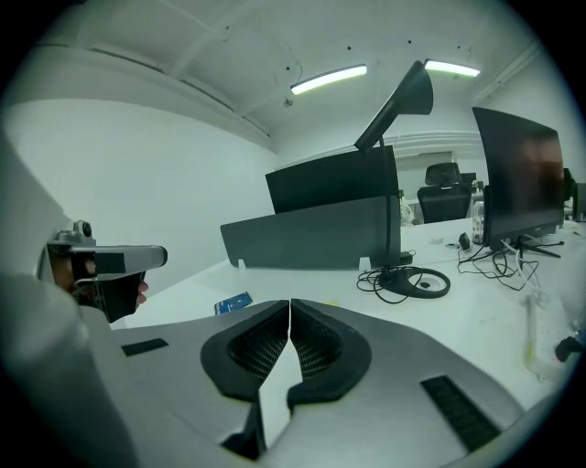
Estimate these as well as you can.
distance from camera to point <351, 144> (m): 2.43
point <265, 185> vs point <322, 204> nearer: point <322, 204>
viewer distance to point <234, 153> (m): 2.05
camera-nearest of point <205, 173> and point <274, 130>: point <205, 173>
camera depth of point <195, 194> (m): 1.41
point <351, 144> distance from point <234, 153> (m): 2.24
